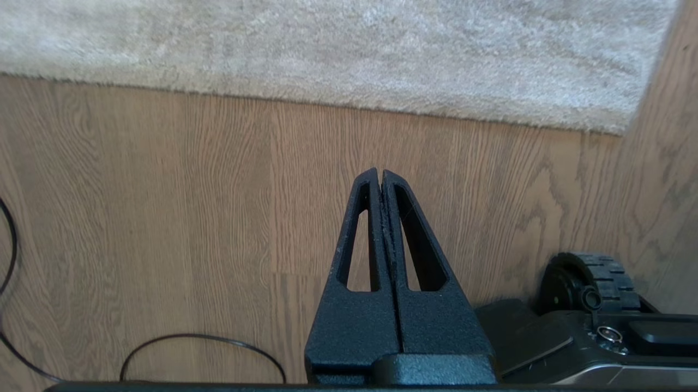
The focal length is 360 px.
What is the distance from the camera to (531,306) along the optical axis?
59.4cm

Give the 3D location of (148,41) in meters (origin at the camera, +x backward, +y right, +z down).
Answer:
(-0.449, -0.257, -0.207)

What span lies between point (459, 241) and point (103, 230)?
57.4 centimetres

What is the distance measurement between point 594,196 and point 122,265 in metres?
0.76

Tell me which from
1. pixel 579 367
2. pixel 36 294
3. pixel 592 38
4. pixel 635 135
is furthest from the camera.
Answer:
pixel 36 294

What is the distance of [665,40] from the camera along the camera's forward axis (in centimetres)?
43.7

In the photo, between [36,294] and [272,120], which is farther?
[36,294]

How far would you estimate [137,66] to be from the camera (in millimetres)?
462

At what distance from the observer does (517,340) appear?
404mm

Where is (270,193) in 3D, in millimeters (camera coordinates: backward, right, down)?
(-533, -117, -13)

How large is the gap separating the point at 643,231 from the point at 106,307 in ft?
2.98

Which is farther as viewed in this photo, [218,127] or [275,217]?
[275,217]

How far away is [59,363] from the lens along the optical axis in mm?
688

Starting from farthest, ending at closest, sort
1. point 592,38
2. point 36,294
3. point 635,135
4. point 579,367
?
1. point 36,294
2. point 635,135
3. point 592,38
4. point 579,367

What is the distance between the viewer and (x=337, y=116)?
1.593 ft

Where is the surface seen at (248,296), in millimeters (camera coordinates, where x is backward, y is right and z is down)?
(-606, -171, 163)

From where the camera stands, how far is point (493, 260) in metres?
0.57

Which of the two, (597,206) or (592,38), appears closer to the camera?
(592,38)

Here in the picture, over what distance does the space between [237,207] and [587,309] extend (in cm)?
50.0

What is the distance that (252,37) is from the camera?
0.44 m

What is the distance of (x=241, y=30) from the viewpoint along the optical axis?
44.1 cm

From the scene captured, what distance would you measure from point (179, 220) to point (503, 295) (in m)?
0.54

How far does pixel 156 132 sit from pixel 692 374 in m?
0.68
